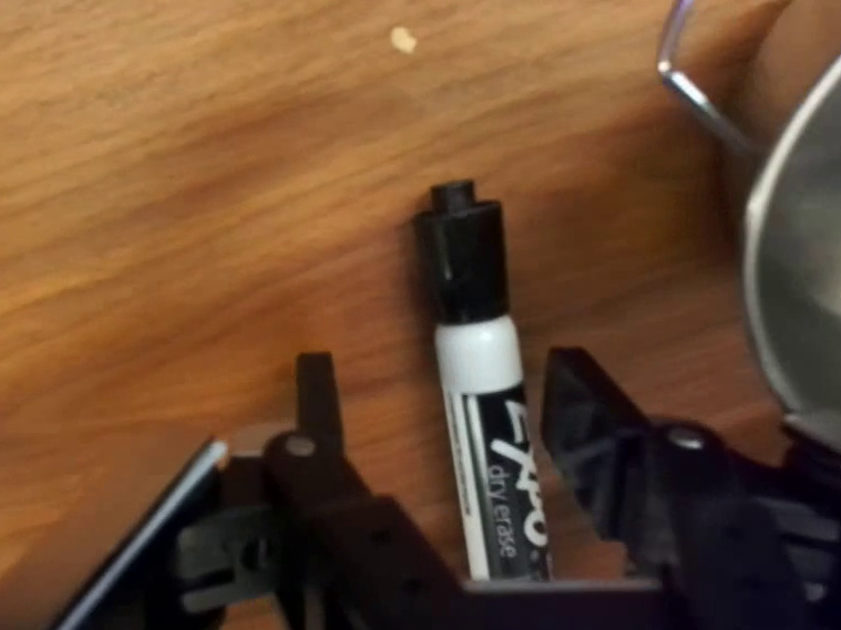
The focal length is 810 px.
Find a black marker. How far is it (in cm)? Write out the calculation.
Position in the image: (485, 372)
Opposite edges: (443, 388), (522, 377)
Apparent span = sqrt((522 - 443)**2 + (388 - 377)**2) = 80 px
Physical span ~ 1.5 cm
Distance = focal length * physical span / apparent span = 810 * 1.5 / 80 = 15.2 cm
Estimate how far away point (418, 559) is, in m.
0.092
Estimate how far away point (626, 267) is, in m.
0.175
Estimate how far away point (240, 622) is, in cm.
18.9
